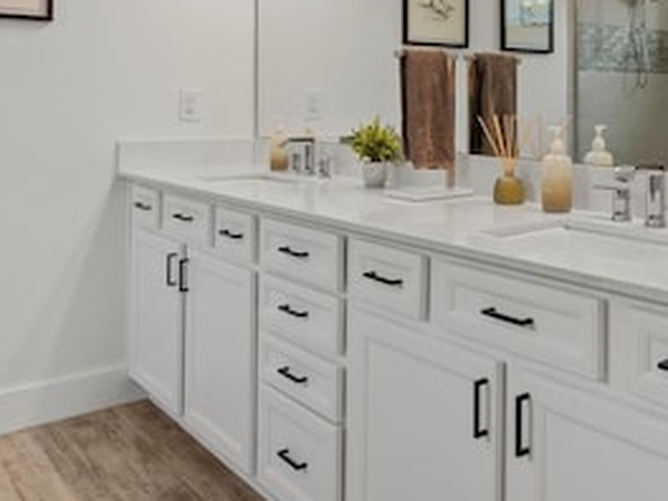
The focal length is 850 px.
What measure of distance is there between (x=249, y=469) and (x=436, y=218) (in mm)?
917

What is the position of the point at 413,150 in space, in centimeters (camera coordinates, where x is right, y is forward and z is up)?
(24, 252, 30)

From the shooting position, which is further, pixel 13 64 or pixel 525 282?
pixel 13 64

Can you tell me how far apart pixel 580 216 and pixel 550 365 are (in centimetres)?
68

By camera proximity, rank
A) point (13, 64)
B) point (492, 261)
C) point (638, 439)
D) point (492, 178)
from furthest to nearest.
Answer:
point (13, 64) > point (492, 178) > point (492, 261) > point (638, 439)

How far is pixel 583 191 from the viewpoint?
6.64 feet

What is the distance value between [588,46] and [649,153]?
0.32 metres

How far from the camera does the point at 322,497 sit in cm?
204

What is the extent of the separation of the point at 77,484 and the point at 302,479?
877 mm

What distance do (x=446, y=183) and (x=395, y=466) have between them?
3.26 ft

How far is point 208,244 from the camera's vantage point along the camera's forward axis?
2.58 meters

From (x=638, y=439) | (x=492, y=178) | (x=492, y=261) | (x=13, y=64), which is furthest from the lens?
(x=13, y=64)

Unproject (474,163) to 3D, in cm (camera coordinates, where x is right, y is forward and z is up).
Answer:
(41, 242, 25)

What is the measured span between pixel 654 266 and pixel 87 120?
7.59 ft

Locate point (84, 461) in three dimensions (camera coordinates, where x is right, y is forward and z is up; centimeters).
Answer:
(-75, 284, -64)

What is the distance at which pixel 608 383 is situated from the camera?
4.25 ft

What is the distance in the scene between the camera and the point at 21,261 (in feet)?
10.2

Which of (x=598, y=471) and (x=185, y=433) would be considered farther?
(x=185, y=433)

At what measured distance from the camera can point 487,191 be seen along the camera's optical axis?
2.38 m

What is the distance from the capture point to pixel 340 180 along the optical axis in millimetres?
2930

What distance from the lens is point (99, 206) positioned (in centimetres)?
320

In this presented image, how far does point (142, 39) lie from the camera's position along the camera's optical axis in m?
3.19

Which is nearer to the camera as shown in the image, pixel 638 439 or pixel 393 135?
pixel 638 439
